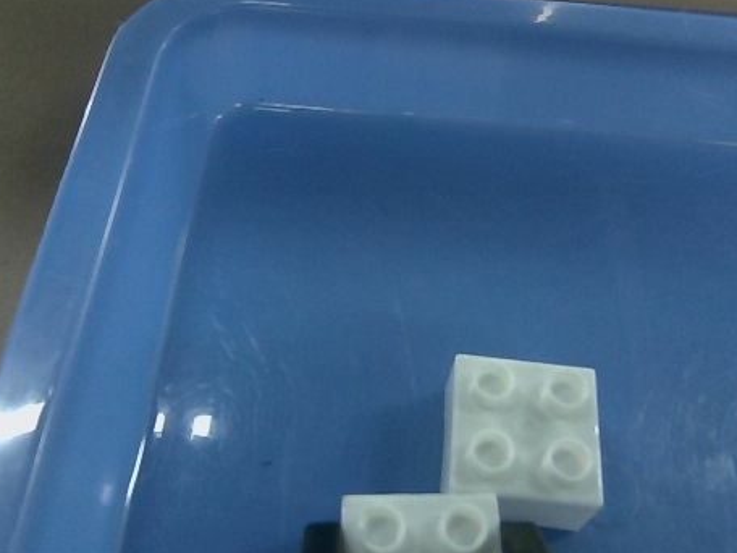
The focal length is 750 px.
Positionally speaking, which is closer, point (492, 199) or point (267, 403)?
point (267, 403)

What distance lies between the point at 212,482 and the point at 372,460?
3.7 centimetres

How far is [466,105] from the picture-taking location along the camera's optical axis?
0.232 metres

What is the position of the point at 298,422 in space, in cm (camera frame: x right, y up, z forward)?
(-1.7, -3.5, 17.9)

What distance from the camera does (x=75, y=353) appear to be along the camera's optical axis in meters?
0.157

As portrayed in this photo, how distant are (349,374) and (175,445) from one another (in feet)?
0.148

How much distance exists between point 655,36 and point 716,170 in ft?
0.152

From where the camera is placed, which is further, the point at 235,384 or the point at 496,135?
the point at 496,135

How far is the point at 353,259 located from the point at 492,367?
5.6 centimetres

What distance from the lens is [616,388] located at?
0.618 feet

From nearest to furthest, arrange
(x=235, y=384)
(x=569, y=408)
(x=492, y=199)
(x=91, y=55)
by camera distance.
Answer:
1. (x=569, y=408)
2. (x=235, y=384)
3. (x=492, y=199)
4. (x=91, y=55)

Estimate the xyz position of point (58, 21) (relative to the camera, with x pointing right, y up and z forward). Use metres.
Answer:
(-0.104, 0.086, 0.253)

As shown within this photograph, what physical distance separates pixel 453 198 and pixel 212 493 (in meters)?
0.107

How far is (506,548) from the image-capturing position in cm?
14.2

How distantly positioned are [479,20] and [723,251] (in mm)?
96

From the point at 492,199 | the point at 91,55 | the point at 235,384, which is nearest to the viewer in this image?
the point at 235,384

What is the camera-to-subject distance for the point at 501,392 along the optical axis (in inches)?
6.53

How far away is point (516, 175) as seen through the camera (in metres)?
0.225

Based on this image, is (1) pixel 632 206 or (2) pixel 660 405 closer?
(2) pixel 660 405

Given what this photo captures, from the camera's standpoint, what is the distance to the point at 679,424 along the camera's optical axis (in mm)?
184

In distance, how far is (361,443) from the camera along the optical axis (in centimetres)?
17.7

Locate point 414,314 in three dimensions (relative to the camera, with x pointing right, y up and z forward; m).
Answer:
(0.012, -0.010, 0.197)

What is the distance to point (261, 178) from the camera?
0.718 ft
